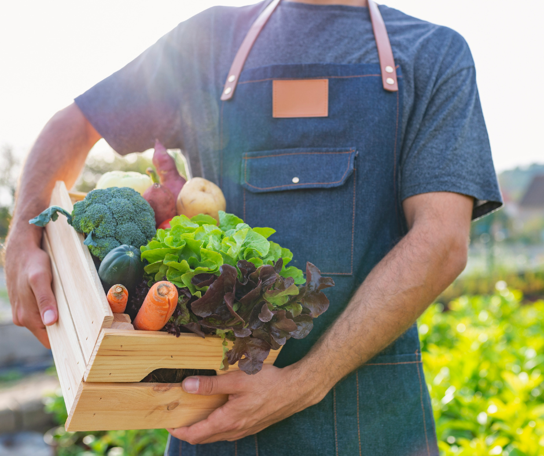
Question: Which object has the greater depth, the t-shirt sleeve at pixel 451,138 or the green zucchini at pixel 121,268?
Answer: The t-shirt sleeve.

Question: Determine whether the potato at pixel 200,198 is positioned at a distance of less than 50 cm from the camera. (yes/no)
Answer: No.

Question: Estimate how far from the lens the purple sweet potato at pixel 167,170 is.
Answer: Around 91.9 cm.

